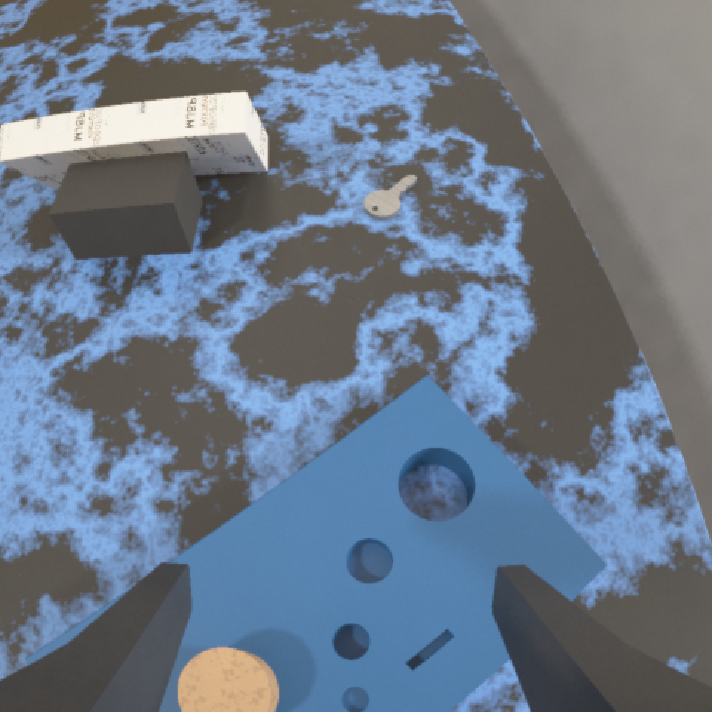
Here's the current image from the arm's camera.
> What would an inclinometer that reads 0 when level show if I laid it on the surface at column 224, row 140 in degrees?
61°.
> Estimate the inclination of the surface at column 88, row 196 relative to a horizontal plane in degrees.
0°.
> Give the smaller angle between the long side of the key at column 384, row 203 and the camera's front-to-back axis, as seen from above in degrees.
36°.
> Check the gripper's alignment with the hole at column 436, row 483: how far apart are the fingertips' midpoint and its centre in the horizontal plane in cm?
6.7 centimetres.
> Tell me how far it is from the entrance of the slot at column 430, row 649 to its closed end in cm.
0.8 centimetres.
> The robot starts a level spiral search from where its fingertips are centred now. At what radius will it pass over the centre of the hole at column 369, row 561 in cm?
2.6 centimetres.
